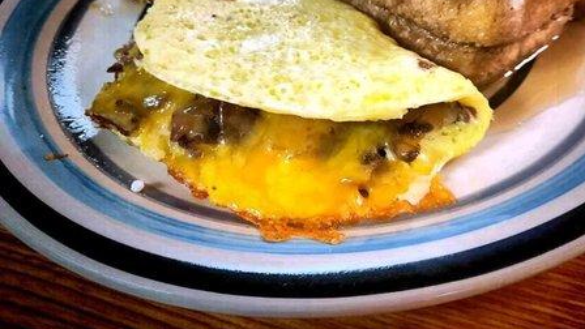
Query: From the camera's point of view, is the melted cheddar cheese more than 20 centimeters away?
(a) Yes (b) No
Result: a
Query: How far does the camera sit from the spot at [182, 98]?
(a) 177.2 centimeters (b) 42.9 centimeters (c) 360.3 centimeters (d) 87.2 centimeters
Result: b
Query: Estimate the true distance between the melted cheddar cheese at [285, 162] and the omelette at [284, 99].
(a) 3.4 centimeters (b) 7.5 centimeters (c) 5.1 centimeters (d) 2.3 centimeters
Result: d
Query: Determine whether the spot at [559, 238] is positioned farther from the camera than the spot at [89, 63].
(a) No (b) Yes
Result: a
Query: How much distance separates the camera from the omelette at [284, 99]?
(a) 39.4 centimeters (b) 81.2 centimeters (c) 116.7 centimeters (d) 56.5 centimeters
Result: a
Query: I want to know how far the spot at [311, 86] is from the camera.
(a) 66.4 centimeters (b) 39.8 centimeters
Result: b
